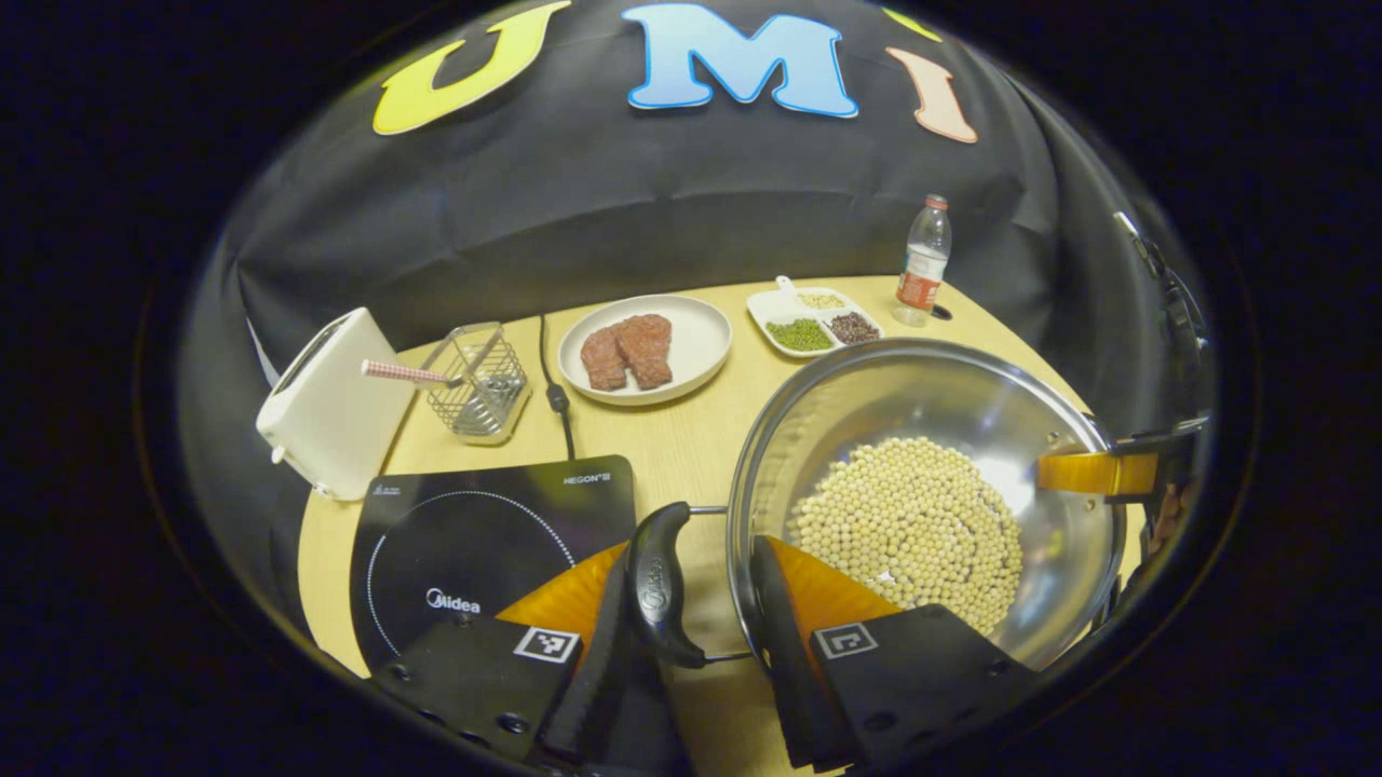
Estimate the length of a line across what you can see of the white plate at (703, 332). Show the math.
Physical size ≈ 21.5 cm
Opposite edges: (559, 362), (731, 338)
Size in the image = √((731 - 559)² + (362 - 338)²) = 174 px
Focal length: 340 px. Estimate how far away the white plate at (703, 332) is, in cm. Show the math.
Distance = focal length × physical size / size in the image = 340 × 21.5 / 174 = 42.0 cm
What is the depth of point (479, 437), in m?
0.316
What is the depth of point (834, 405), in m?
0.205
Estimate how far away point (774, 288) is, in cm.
53.7
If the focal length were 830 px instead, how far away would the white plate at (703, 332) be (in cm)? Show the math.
Distance = focal length × physical size / size in the image = 830 × 21.5 / 174 = 102.6 cm
